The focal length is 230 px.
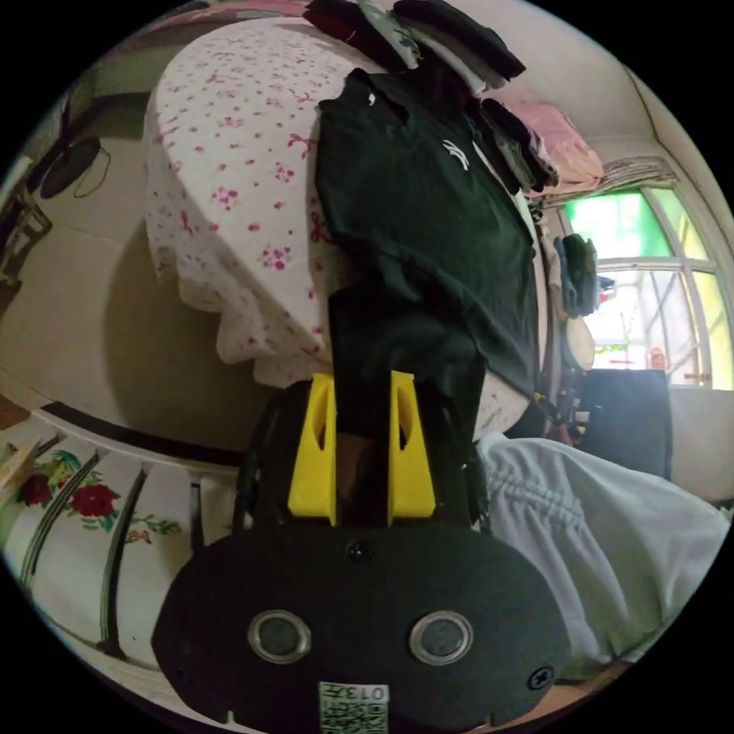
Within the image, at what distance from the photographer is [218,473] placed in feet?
1.370

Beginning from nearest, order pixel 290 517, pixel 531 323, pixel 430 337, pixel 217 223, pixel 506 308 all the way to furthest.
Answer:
pixel 290 517
pixel 217 223
pixel 430 337
pixel 506 308
pixel 531 323

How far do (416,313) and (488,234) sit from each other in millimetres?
270

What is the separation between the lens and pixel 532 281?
21.49 inches

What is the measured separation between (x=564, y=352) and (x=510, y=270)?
0.876m

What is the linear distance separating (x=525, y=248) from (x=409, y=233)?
22.47 inches

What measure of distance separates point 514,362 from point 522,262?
0.302 meters

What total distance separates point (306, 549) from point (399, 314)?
6.20 inches

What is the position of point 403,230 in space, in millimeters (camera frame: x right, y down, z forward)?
(33, -123, 182)

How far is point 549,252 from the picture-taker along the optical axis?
2.394 ft

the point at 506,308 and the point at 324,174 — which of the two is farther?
the point at 506,308

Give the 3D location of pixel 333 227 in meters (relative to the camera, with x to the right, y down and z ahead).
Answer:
(-0.022, -0.094, 0.136)

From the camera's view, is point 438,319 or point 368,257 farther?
point 438,319

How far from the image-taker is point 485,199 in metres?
0.321

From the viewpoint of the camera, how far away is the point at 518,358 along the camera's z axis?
0.378 metres

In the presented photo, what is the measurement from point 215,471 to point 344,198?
56.6 centimetres

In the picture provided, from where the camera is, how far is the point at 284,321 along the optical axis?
13.4 cm

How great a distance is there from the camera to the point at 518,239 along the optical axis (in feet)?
1.513

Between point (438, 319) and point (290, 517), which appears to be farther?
point (438, 319)

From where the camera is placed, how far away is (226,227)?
0.101 meters

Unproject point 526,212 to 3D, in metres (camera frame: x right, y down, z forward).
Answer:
(0.645, -0.631, 0.660)

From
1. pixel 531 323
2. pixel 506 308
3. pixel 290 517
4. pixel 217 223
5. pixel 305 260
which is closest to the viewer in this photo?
pixel 290 517

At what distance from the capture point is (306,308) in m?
0.134
